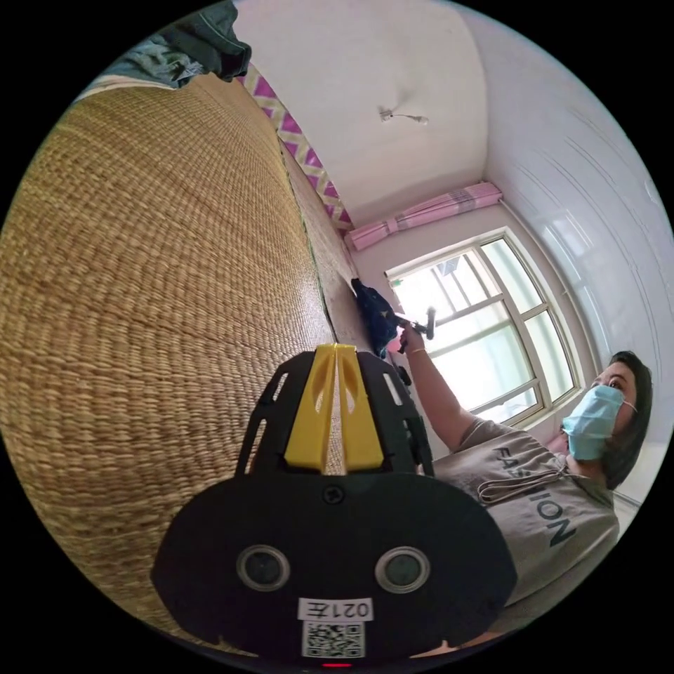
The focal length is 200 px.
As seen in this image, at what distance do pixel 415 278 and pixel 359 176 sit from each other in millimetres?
1328

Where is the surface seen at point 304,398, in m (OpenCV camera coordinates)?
(-0.017, 0.025, 0.083)

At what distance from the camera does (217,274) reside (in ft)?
0.596

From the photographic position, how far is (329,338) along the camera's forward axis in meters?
0.447

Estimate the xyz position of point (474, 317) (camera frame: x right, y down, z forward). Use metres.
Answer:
(1.412, -0.250, 1.813)

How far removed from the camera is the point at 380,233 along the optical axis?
2068mm

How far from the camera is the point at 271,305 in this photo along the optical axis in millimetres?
263

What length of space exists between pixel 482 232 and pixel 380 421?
2.644 m

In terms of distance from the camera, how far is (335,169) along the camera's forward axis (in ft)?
5.270

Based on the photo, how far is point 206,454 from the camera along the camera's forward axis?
0.103 m

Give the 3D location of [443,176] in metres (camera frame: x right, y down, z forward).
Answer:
(1.230, -1.997, 1.687)

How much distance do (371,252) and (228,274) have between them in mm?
2274

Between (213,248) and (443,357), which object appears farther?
(443,357)

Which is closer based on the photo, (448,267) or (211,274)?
(211,274)

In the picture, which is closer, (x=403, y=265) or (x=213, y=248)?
(x=213, y=248)

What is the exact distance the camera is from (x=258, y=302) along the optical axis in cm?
23.8

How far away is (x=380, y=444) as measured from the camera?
6.7 cm

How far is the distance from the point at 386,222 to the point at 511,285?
1618 mm

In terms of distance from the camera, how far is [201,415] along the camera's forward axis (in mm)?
113

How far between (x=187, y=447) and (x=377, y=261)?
233.8 centimetres

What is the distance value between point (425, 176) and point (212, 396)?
2.765 metres

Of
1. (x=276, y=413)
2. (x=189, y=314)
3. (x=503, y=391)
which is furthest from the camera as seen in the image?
(x=503, y=391)

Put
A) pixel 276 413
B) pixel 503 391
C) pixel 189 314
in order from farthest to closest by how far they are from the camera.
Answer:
pixel 503 391 → pixel 189 314 → pixel 276 413
